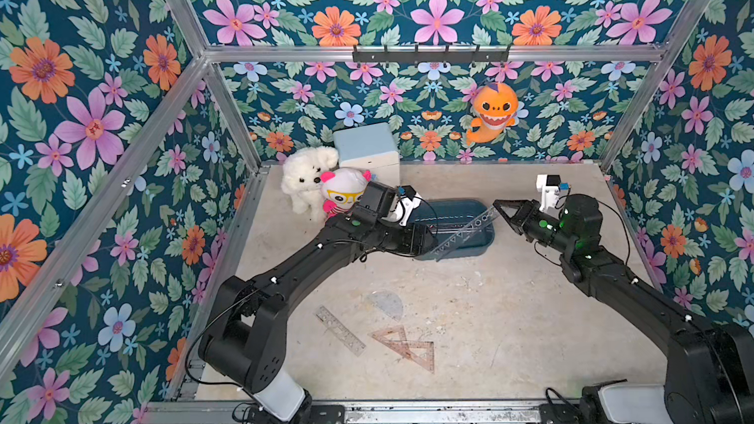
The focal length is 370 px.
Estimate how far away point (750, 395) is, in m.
0.427
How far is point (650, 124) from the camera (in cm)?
105.3
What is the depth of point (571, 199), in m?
0.674
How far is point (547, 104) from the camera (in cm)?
110.0
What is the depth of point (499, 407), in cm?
78.3
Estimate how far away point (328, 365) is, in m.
0.838
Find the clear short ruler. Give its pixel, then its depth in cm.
(354, 344), 86.0 cm
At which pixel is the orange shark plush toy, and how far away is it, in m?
(496, 104), 0.985 m
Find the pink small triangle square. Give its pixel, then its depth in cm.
(422, 352), 84.8 cm
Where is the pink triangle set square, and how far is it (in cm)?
(395, 337), 87.1 cm
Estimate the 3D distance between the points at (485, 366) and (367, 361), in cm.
26.6
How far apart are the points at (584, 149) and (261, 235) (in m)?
1.065
